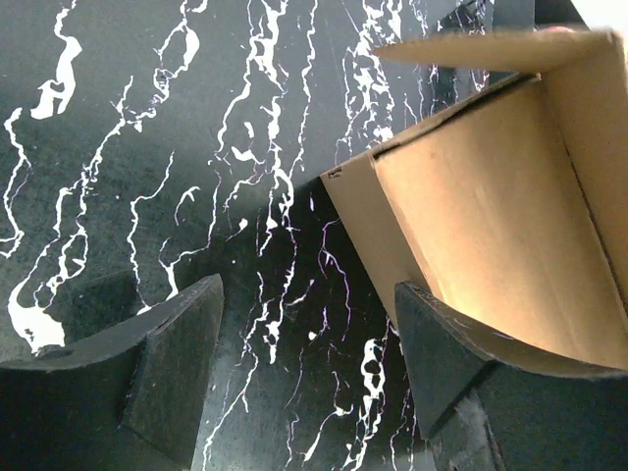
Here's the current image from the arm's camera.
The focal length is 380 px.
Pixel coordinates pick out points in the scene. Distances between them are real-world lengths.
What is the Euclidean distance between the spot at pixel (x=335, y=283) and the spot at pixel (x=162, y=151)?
roughly 0.148 metres
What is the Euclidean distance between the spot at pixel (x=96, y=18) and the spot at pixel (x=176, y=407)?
roughly 0.226 metres
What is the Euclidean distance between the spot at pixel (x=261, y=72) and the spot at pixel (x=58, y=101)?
roughly 0.135 metres
